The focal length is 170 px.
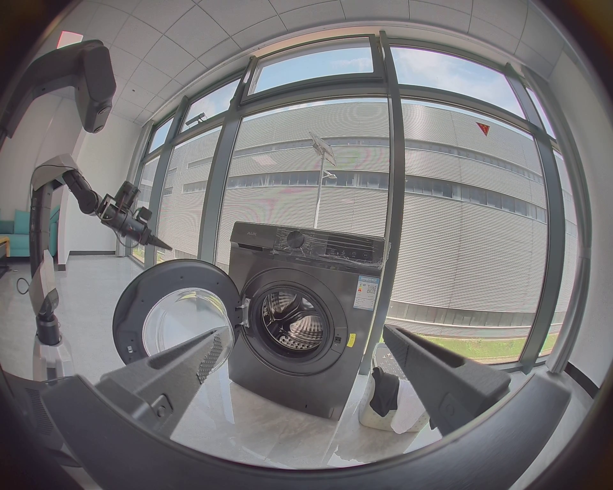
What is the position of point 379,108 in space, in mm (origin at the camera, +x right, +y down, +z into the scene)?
(592, -1091, 1034)

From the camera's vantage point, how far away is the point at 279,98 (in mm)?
1241

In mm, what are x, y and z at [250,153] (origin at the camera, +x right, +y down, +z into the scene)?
(-531, -876, 1429)

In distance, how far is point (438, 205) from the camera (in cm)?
88.0

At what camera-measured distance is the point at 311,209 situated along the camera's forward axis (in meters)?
1.199

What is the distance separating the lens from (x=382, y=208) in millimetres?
1034

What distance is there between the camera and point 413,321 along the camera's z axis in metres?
0.922

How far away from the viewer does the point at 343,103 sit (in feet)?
3.715

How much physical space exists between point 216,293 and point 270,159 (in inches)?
48.10

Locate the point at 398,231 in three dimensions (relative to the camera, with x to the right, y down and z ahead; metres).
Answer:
(0.517, -0.076, 0.853)

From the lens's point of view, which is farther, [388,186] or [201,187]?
[201,187]

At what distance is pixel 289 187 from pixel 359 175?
53.4 cm

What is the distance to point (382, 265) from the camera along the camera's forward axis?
1.646ft

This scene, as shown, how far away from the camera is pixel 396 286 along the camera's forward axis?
0.962 metres

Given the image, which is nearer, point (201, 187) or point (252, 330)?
point (252, 330)

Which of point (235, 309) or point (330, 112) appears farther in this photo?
point (330, 112)

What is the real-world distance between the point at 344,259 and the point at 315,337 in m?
0.357

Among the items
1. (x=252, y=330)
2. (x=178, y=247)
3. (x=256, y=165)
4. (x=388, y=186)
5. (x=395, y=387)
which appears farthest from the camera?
(x=178, y=247)

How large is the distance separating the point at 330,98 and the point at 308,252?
1450 mm

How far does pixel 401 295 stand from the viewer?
951mm

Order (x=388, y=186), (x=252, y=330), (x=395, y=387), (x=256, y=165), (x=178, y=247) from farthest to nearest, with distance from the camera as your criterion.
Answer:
(x=178, y=247)
(x=256, y=165)
(x=388, y=186)
(x=252, y=330)
(x=395, y=387)

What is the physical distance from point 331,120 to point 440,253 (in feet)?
4.231

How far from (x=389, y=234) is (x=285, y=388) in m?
0.939
